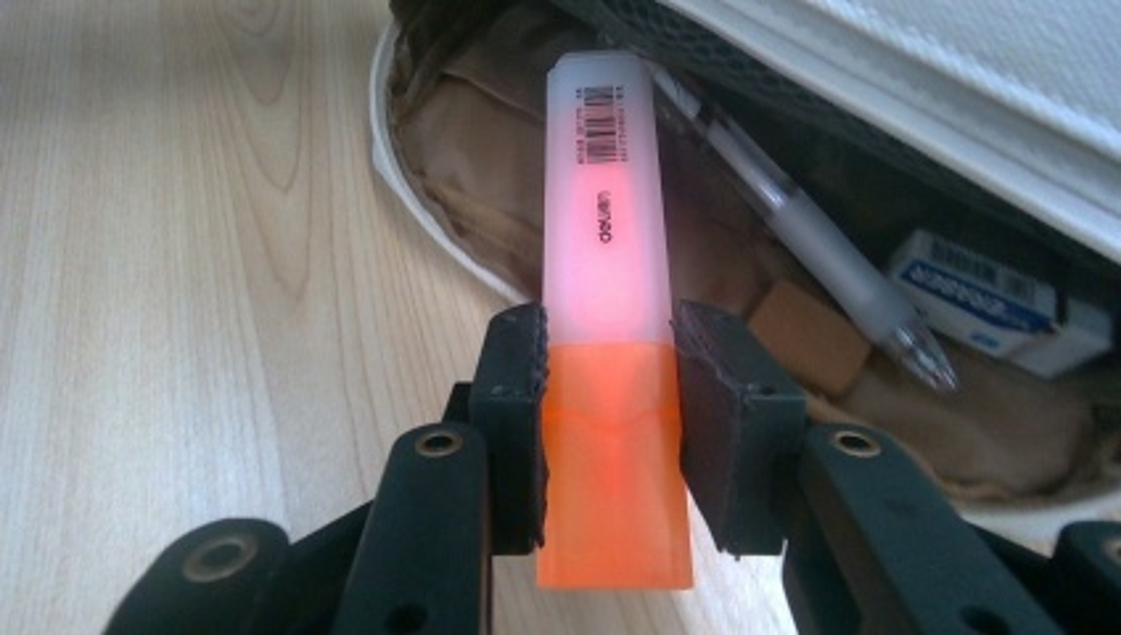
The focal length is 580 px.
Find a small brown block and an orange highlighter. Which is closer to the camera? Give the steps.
Small brown block: at (805, 339), depth ≈ 13.4 cm
Orange highlighter: at (606, 265), depth ≈ 9.7 cm
Comparison: 9.7 < 13.4
Answer: orange highlighter
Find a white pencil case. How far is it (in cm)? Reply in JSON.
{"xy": [924, 80], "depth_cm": 8.9}
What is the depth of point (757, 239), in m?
0.153
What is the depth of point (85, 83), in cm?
20.1
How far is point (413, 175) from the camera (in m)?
0.157
